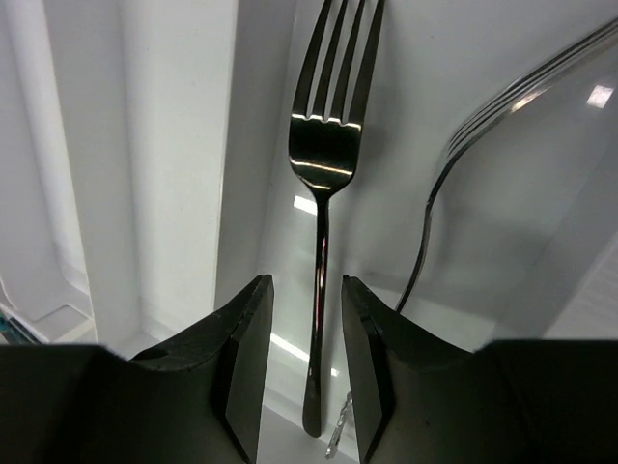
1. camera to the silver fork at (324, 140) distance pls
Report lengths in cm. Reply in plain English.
Roughly 12cm from the viewpoint.
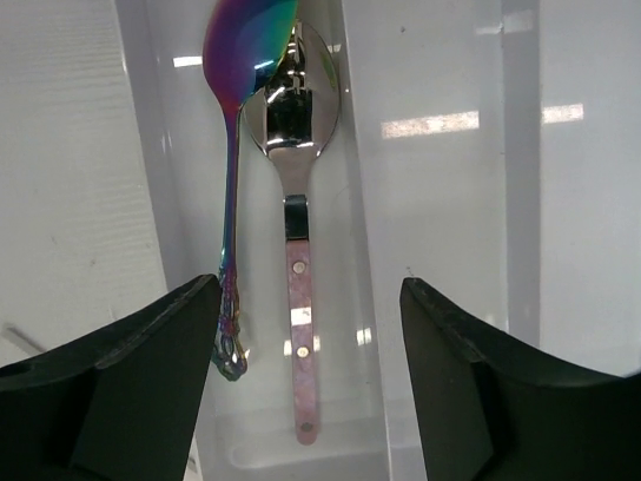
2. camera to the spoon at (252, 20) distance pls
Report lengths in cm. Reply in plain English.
Roughly 17cm from the viewpoint.
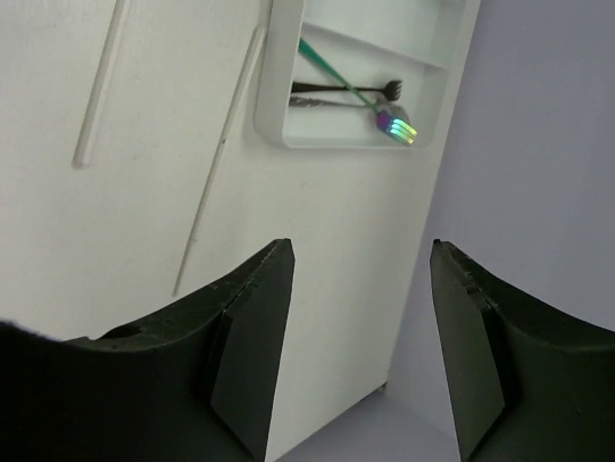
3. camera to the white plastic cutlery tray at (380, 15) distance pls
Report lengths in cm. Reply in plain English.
Roughly 47cm from the viewpoint.
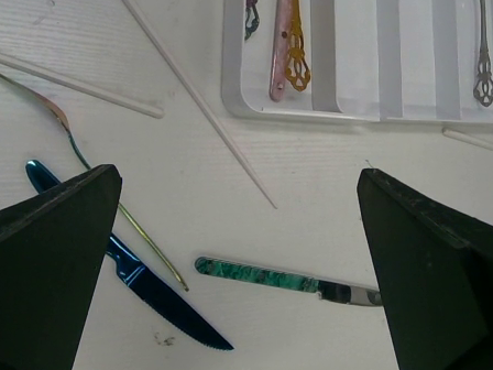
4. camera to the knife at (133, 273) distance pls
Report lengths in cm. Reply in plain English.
Roughly 32cm from the viewpoint.
